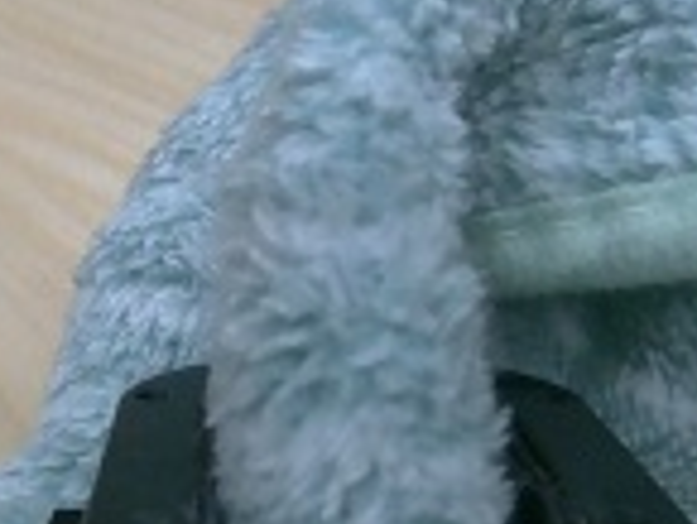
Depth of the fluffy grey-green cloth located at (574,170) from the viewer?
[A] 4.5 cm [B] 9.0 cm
[B] 9.0 cm
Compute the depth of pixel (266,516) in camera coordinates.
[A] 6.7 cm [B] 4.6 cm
[A] 6.7 cm
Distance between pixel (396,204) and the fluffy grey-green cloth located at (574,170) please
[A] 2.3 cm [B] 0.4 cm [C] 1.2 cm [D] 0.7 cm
[A] 2.3 cm
